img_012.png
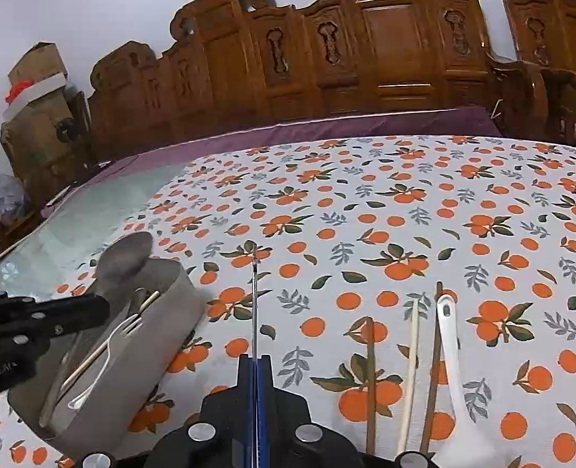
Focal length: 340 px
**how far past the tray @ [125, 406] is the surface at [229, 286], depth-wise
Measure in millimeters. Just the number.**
129

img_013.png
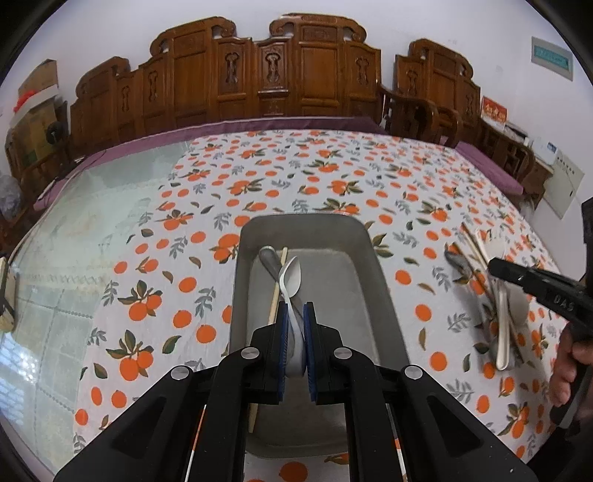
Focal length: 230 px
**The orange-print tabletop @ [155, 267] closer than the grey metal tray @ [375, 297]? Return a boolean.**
False

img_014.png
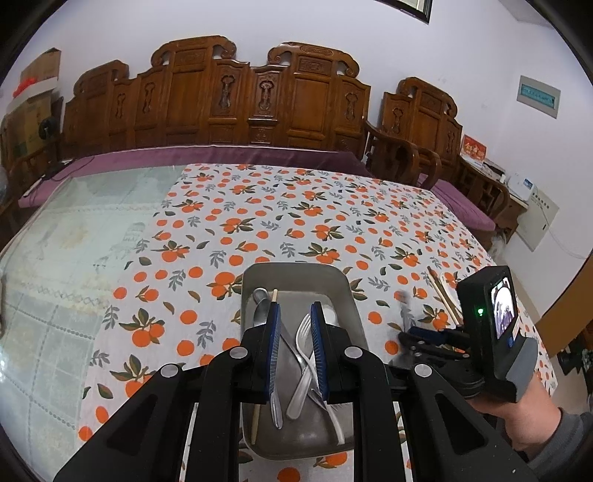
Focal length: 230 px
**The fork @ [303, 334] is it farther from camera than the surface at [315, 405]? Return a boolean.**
True

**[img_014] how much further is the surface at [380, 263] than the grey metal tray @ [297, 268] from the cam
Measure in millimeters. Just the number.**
103

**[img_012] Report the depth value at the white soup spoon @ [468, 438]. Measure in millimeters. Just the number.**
160

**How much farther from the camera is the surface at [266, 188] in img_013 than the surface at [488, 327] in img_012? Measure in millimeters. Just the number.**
133

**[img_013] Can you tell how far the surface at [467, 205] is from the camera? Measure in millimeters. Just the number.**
363

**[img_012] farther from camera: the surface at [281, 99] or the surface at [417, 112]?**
surface at [281, 99]

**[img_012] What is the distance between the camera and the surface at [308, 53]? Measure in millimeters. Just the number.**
1188

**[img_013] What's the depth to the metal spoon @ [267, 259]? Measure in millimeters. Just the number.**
250

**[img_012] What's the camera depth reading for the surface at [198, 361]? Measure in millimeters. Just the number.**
270

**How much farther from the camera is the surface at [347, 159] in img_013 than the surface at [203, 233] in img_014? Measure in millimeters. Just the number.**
73

